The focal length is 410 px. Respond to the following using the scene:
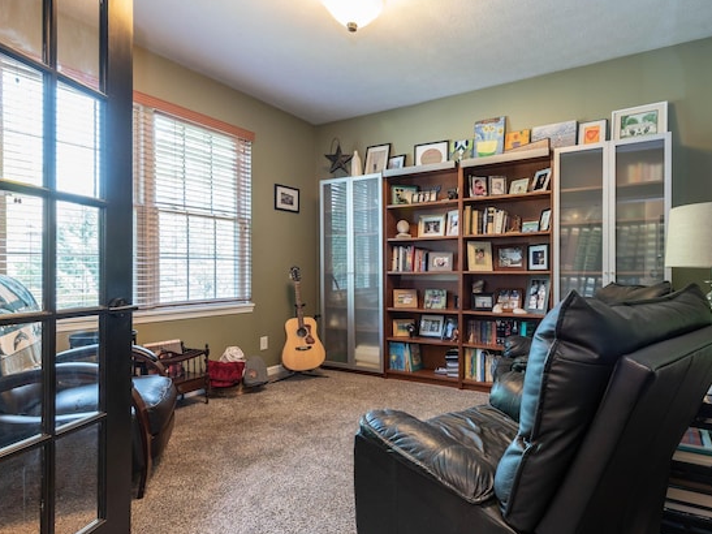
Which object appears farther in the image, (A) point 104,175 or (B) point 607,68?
(B) point 607,68

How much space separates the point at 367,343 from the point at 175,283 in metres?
1.85

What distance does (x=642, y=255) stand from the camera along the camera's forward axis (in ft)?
9.28

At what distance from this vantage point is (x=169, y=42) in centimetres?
304

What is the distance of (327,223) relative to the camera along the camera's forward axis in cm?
437

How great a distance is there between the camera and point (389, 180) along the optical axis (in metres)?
4.05

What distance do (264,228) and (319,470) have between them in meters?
2.53

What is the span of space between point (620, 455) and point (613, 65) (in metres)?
3.36

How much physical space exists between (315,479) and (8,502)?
123cm

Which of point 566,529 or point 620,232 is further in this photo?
point 620,232

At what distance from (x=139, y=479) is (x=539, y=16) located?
343cm

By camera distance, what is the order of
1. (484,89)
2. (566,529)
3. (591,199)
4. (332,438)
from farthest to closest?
(484,89) → (591,199) → (332,438) → (566,529)

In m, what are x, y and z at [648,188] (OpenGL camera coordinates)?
(2.08, 0.56, -2.84)

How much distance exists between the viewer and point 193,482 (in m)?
2.03

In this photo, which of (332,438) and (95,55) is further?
(332,438)

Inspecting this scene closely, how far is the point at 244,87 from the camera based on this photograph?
378cm

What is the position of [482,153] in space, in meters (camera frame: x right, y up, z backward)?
(1.13, 1.01, -3.65)

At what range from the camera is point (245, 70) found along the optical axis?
3445 millimetres

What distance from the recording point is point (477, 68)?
3.32m

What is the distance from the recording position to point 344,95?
3903 millimetres

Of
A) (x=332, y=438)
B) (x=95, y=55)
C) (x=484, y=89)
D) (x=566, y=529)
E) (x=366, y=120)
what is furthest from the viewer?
(x=366, y=120)

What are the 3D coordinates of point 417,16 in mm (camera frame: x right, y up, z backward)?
(394, 1591, -2634)

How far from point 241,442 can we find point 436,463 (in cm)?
172
